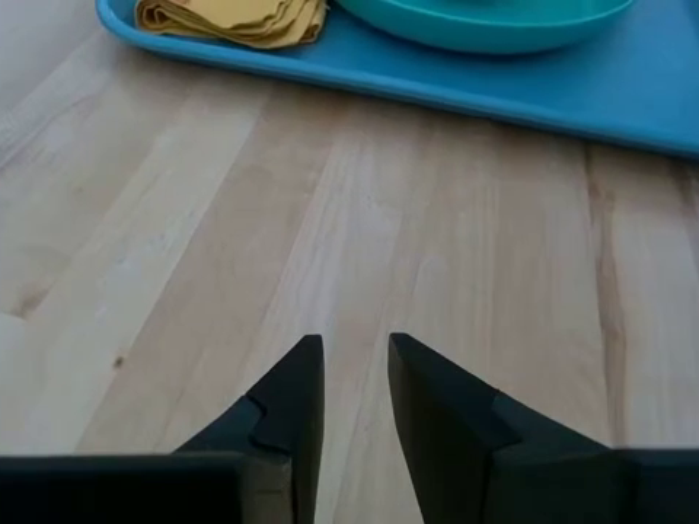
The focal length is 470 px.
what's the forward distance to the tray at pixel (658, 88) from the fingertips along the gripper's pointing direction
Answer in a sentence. The tray at pixel (658, 88) lies ahead of the gripper tips, along the gripper axis, by 234mm.
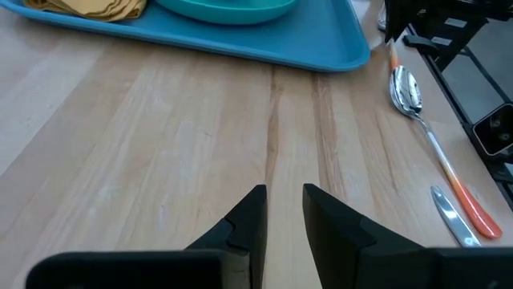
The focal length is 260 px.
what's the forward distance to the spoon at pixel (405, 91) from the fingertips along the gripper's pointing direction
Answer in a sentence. The spoon at pixel (405, 91) lies ahead of the gripper tips, along the gripper axis, by 210mm.
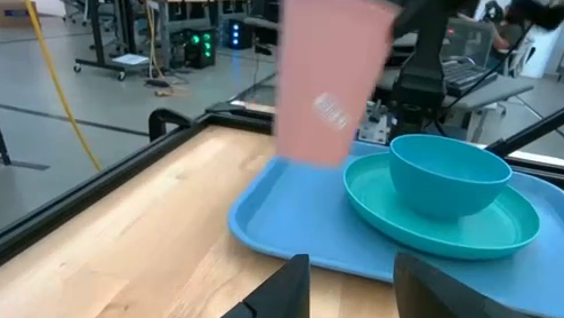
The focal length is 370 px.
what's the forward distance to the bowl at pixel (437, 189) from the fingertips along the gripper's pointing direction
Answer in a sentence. The bowl at pixel (437, 189) lies ahead of the gripper tips, along the gripper axis, by 311mm.
